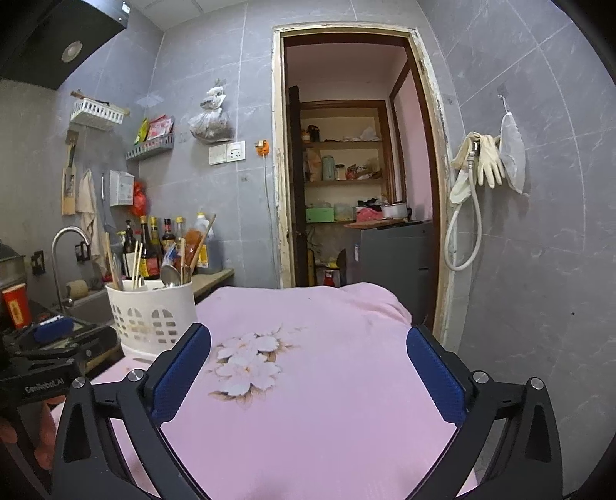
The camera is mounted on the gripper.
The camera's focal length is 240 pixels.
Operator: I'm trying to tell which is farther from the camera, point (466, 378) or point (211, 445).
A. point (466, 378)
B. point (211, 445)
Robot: B
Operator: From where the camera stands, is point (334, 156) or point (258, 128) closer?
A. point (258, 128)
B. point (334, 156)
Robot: A
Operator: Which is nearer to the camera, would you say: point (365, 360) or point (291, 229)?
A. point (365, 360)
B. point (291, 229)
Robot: A
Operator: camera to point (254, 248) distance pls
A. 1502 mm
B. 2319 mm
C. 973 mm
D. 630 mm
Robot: C
